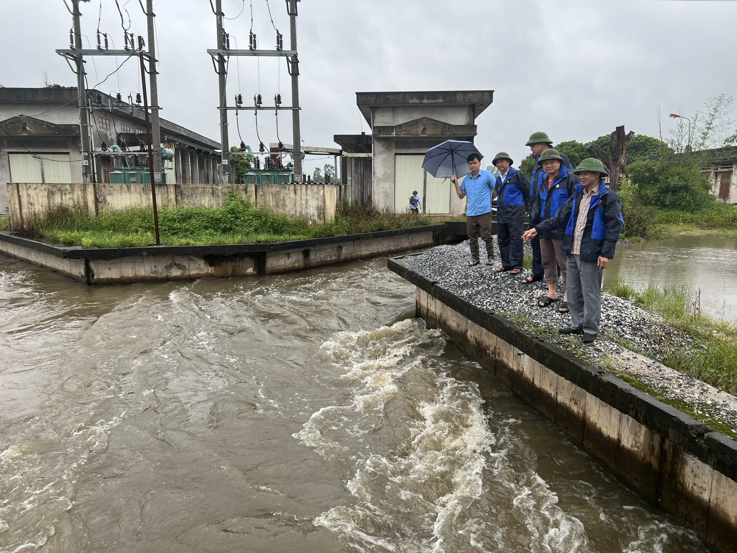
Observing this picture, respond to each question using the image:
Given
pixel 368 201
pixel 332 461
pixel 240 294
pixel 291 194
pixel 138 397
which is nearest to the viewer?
pixel 332 461

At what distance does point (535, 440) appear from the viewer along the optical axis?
430cm

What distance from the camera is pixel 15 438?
4.34 meters

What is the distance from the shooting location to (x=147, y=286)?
416 inches

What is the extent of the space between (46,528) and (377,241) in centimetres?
1261

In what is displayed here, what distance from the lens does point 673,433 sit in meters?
2.93

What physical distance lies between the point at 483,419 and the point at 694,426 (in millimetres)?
2126

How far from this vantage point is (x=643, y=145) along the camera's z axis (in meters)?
40.2

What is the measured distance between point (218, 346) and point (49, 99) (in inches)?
743

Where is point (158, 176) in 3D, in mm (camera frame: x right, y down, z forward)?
(-7092, -3359, 15789)

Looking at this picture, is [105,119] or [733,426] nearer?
[733,426]

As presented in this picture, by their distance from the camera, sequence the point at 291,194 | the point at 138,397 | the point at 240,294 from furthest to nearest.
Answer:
the point at 291,194 > the point at 240,294 > the point at 138,397

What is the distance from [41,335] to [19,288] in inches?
167

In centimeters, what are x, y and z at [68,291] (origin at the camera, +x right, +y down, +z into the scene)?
(-646, 33, 1005)

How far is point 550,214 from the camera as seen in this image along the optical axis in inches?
210

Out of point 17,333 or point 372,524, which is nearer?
point 372,524

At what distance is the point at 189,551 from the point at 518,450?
2759 mm

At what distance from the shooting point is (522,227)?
657 centimetres

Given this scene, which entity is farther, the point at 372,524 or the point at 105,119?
the point at 105,119

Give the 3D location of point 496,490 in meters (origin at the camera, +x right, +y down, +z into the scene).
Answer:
(0.99, 1.67, 3.64)

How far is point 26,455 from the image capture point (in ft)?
13.4

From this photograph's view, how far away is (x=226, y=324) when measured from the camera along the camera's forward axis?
26.1ft

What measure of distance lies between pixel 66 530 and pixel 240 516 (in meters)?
1.17
